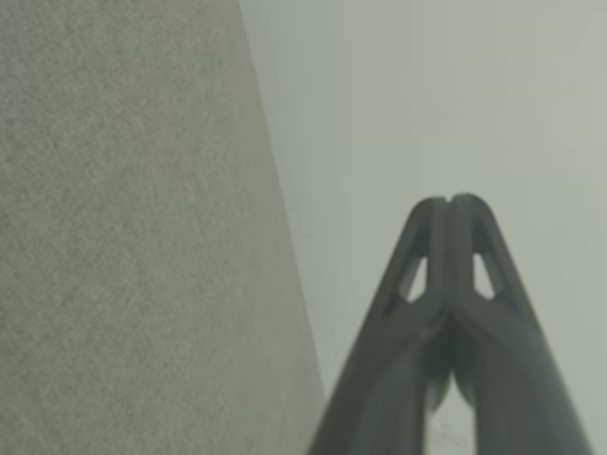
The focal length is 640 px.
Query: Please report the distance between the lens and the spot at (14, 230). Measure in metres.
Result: About 0.216 metres.
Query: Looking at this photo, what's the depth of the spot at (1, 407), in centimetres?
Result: About 21.4 centimetres.
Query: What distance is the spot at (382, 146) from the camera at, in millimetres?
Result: About 654 millimetres.
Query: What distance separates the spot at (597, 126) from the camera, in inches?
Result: About 23.1 inches.
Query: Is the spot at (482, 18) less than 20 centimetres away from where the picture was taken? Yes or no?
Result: No.
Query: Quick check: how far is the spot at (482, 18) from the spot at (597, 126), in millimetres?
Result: About 163 millimetres.
